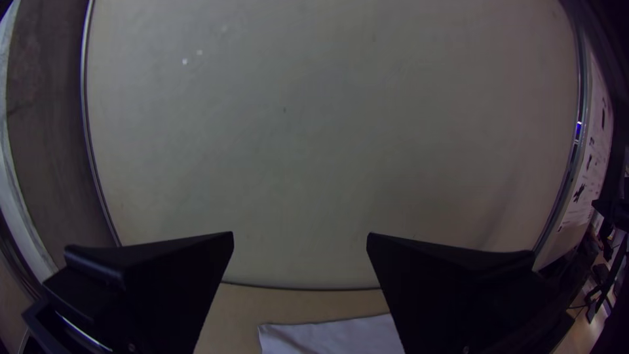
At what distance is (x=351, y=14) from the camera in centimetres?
28.4

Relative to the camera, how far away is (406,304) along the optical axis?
68 millimetres

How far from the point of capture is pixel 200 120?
0.351 m

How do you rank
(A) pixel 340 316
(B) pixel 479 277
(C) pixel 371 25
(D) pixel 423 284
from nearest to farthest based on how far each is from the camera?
1. (B) pixel 479 277
2. (D) pixel 423 284
3. (C) pixel 371 25
4. (A) pixel 340 316

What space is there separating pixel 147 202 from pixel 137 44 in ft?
1.085

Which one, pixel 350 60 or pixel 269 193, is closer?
pixel 350 60

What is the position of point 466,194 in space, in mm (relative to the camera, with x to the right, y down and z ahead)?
(379, 33, 413)

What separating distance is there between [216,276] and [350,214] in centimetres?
37.0

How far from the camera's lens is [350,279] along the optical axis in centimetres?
50.0

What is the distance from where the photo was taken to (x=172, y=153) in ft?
1.223

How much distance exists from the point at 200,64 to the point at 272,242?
364 millimetres

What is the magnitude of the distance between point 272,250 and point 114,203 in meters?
0.411

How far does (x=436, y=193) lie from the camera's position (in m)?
0.412

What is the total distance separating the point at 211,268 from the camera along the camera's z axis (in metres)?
0.080

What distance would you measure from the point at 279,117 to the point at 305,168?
99 mm

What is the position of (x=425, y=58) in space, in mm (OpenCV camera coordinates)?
(218, -211, 309)

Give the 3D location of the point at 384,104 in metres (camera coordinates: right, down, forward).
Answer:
(0.141, -0.126, 0.346)

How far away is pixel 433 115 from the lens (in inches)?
13.76

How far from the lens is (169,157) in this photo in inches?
14.77

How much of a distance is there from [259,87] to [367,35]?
19.6 cm

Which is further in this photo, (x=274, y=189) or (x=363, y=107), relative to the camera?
(x=274, y=189)

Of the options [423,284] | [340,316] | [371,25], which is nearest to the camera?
[423,284]

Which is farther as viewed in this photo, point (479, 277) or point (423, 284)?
point (423, 284)
